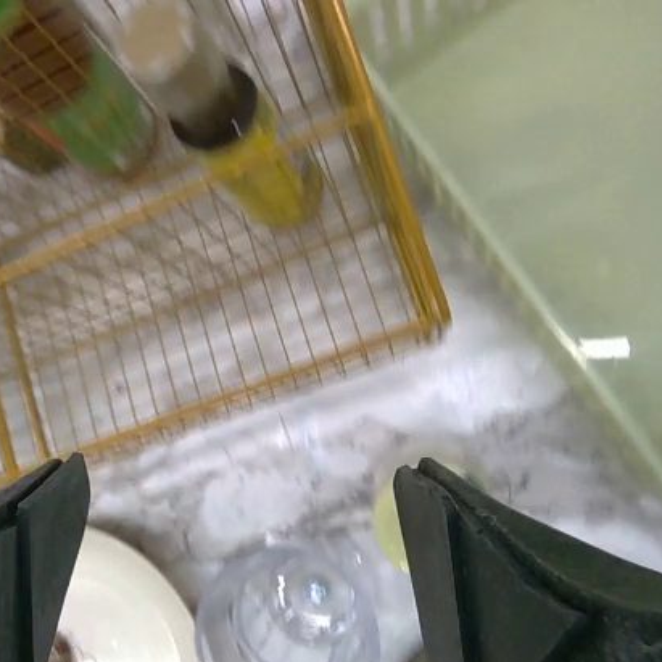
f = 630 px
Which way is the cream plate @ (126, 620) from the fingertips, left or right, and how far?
Left 8.1 centimetres.
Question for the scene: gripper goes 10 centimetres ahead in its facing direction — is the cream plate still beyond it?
No.
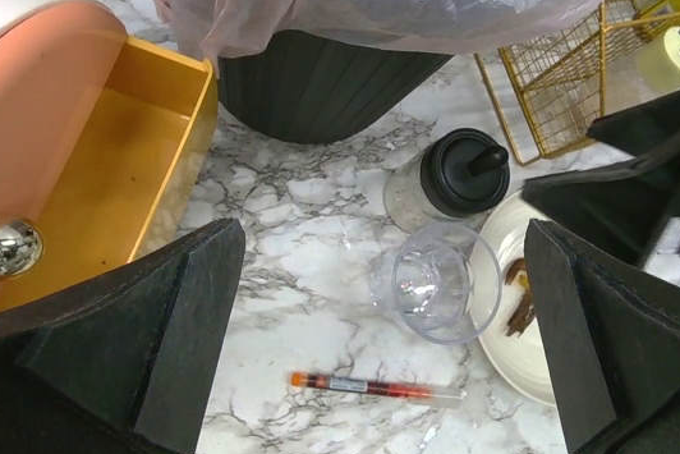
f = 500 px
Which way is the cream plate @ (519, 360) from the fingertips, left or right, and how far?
Right 10.8 centimetres.
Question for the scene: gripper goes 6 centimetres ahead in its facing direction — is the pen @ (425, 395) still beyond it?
No.
